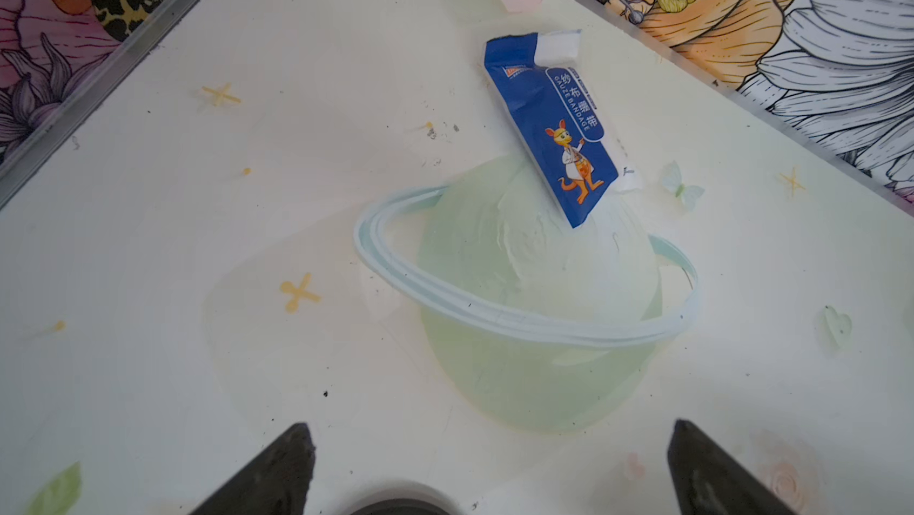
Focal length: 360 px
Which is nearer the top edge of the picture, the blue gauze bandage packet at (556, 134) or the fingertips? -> The blue gauze bandage packet at (556, 134).
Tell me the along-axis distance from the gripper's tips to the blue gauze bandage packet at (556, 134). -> 21.7cm.
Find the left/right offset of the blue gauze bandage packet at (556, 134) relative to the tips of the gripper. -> 4.6cm right.
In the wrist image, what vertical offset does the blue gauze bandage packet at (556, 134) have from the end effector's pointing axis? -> 3.0cm up.
